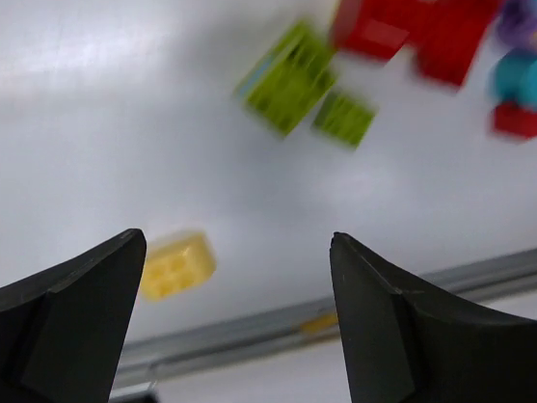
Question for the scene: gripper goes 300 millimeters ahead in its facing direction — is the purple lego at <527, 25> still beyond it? No.
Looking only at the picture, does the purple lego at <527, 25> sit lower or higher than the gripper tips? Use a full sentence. The purple lego at <527, 25> is higher in the picture.
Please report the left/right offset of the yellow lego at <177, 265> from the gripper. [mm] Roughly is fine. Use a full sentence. With respect to the gripper tips, the lateral displacement of the yellow lego at <177, 265> is 46 millimeters left.
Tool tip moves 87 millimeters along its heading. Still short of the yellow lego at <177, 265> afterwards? No.
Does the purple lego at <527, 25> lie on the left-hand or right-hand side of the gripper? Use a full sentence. Aligning the TCP with the purple lego at <527, 25> requires a shift to the right.
